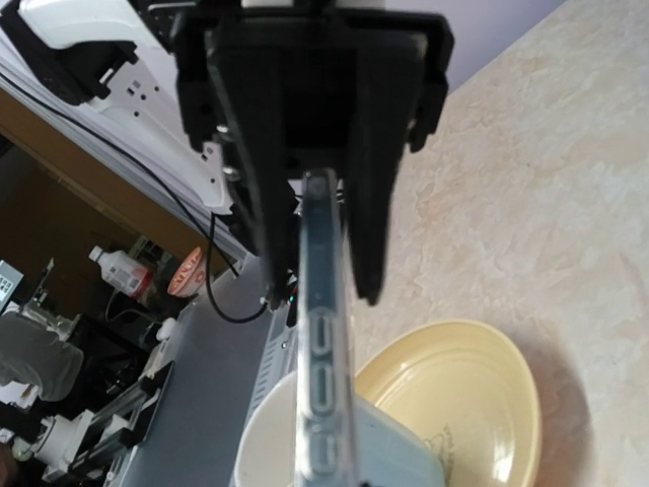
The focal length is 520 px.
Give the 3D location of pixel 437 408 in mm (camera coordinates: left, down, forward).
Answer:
(-83, 115, 349)

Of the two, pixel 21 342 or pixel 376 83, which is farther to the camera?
pixel 21 342

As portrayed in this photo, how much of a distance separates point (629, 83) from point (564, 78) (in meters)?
0.091

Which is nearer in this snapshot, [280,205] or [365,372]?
[280,205]

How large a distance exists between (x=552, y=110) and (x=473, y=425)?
0.311 metres

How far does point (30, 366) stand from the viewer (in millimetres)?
2581

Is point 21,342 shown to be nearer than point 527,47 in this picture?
No

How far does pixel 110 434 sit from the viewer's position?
2.982 feet

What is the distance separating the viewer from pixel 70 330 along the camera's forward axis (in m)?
3.149

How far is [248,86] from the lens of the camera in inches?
6.00

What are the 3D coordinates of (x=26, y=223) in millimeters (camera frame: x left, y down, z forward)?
(2809, -194, 4568)

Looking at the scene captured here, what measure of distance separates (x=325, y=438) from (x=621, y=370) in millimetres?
244

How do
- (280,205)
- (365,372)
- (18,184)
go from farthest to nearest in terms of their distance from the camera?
(18,184) → (365,372) → (280,205)

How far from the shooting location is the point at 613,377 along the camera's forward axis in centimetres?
26.0

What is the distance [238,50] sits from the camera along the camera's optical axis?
0.154 m

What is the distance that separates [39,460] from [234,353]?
67.1 centimetres

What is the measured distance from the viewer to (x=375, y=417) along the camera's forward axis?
0.273 metres

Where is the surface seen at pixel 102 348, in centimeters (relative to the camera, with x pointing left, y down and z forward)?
(150.3, 72.5, 339.5)

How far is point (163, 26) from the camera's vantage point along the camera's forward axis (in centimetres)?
28.3

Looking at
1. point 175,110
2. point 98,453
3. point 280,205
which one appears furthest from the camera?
point 98,453

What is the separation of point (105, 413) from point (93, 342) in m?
2.639

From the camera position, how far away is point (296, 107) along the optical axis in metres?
0.182

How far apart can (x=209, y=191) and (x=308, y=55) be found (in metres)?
0.419
